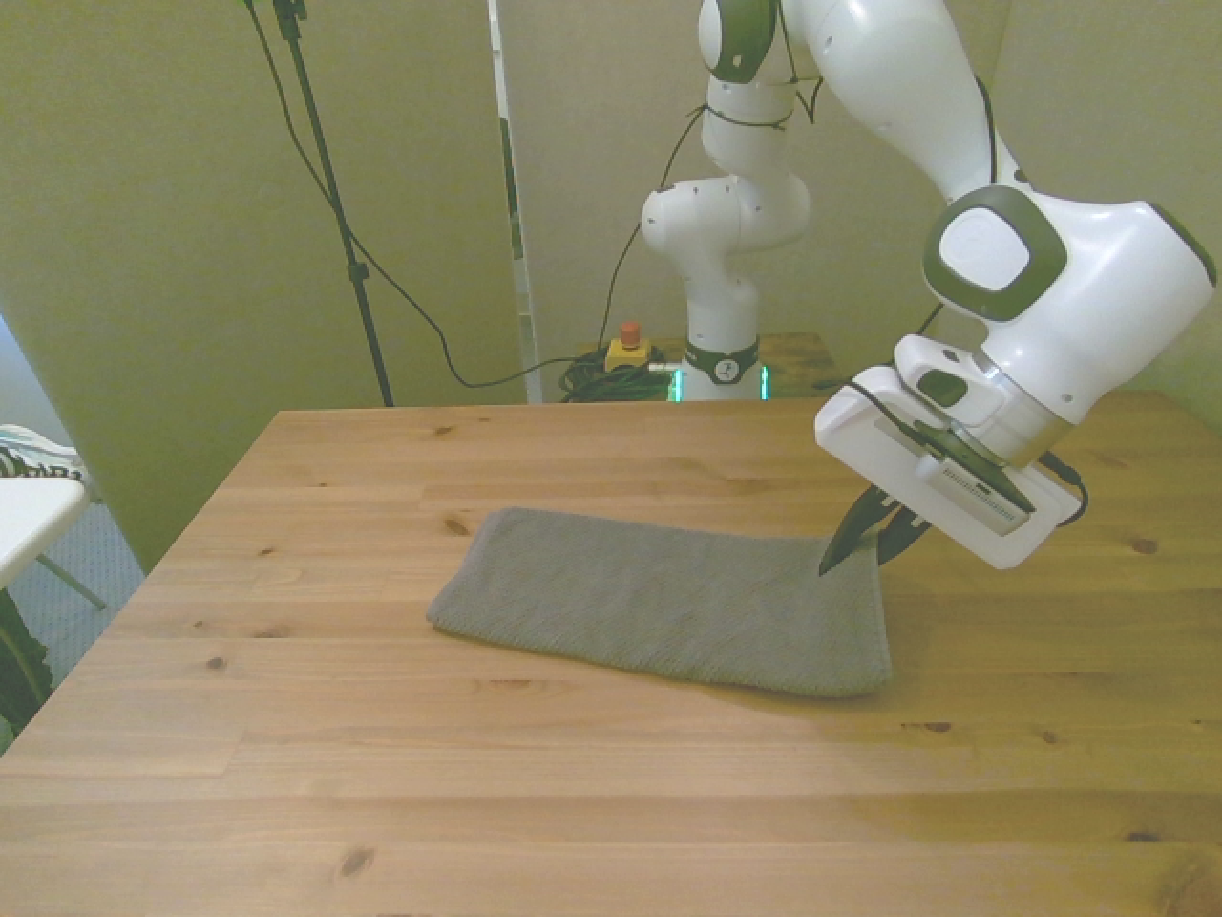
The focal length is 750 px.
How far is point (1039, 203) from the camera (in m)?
0.52
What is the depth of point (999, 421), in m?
0.52
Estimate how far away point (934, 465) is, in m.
0.57
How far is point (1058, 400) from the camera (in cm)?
50.4
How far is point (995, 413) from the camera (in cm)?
52.0
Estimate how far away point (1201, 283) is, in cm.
46.2
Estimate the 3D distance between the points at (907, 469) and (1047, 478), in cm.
10.3
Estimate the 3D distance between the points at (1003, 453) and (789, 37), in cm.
47.4
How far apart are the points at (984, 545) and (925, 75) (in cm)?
38.7
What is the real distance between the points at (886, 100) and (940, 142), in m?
0.07
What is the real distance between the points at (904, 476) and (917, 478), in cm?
1.0
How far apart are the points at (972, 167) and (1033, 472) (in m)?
0.28
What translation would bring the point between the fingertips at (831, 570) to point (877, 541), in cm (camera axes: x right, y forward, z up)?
2.9, -2.9, 2.8
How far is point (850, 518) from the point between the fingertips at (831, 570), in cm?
5.7
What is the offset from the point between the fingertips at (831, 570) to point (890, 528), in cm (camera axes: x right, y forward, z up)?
3.8, -3.6, 4.0
